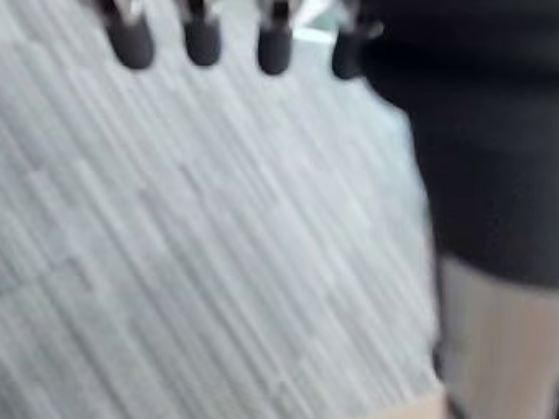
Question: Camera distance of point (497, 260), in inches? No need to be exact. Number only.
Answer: 3

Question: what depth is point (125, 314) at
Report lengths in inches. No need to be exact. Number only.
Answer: 36

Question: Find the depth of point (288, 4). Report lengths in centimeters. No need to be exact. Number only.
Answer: 11

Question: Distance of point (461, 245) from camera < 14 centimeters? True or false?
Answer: true

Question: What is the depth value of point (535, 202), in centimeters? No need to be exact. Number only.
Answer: 8

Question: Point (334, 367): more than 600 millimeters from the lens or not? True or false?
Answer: true

